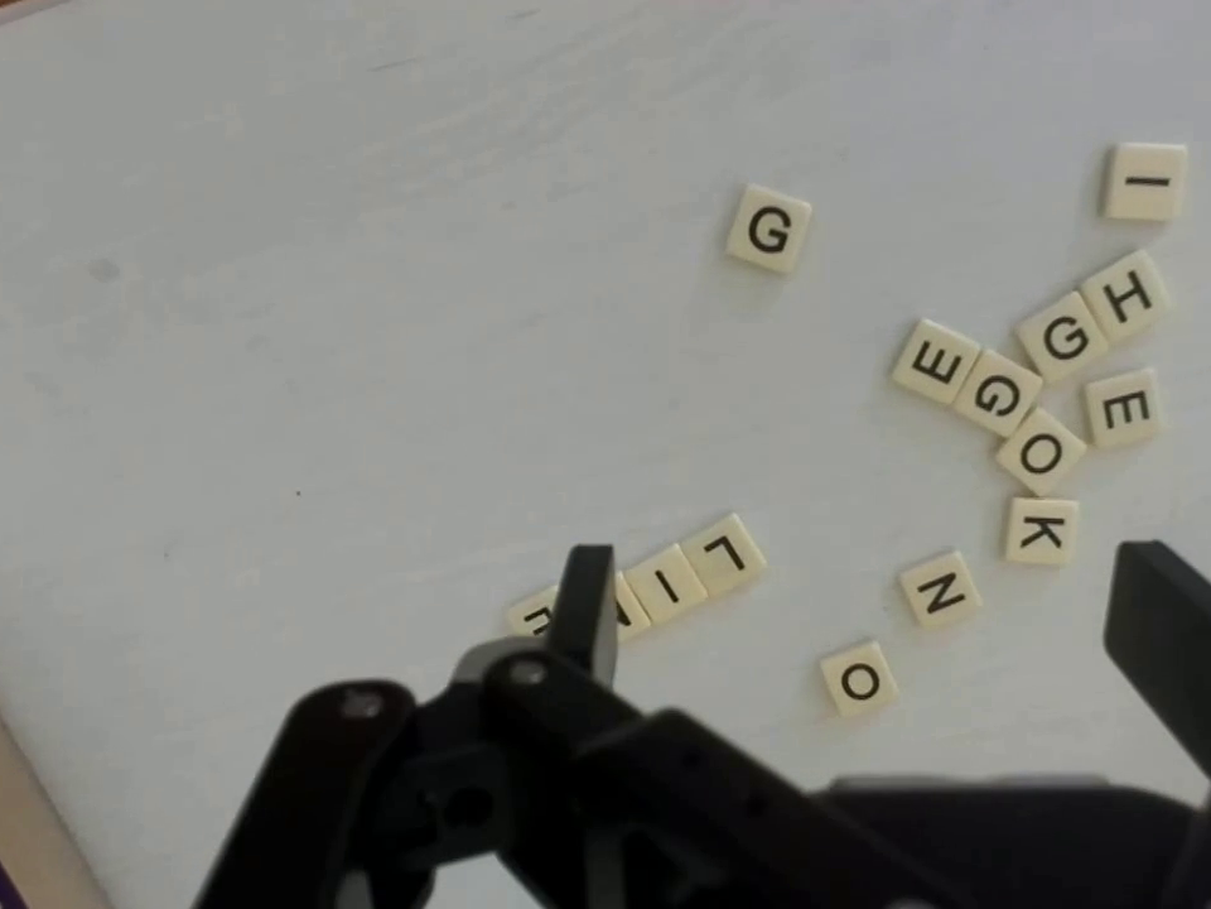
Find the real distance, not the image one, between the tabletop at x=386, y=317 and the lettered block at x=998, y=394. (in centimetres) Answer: Looks like 16.7 cm.
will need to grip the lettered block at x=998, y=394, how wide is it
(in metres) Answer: 0.019 m
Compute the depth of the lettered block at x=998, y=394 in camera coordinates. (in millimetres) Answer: Depth: 248 mm.
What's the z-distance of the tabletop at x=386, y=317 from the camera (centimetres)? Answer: 25.3 cm or so.
